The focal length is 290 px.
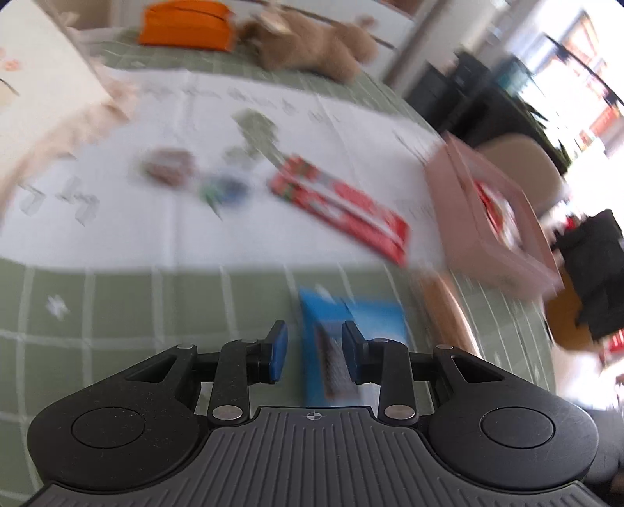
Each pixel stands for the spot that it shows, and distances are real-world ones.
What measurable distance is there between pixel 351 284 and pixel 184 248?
0.130 m

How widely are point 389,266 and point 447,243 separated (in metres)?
0.100

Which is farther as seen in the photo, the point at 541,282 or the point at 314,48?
the point at 314,48

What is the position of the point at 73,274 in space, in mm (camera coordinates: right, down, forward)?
(-154, 11, 142)

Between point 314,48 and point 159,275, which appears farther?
point 314,48

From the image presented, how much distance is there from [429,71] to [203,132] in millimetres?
2269

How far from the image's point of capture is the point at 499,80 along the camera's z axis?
1536mm

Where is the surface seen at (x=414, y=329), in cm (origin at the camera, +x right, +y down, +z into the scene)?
(8.7, 6.0, 23.2)

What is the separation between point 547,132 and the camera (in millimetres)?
1416

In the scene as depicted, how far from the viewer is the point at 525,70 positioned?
55.22 inches

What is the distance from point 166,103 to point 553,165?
1200mm

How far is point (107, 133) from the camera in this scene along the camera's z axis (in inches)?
8.09

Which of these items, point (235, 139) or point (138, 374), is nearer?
point (138, 374)

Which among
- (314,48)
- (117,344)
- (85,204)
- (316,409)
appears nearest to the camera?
(316,409)

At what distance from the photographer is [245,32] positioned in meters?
0.394

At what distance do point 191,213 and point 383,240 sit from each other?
16.6 centimetres

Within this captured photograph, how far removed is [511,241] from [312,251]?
315 mm

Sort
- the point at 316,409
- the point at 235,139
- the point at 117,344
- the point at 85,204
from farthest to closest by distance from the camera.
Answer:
1. the point at 235,139
2. the point at 85,204
3. the point at 117,344
4. the point at 316,409

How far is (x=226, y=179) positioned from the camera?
23.4 centimetres

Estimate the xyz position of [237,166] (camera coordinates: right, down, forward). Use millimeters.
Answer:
(-67, -82, 247)

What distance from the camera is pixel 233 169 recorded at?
244mm

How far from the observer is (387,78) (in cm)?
270.0

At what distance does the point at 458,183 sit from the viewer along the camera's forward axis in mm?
315
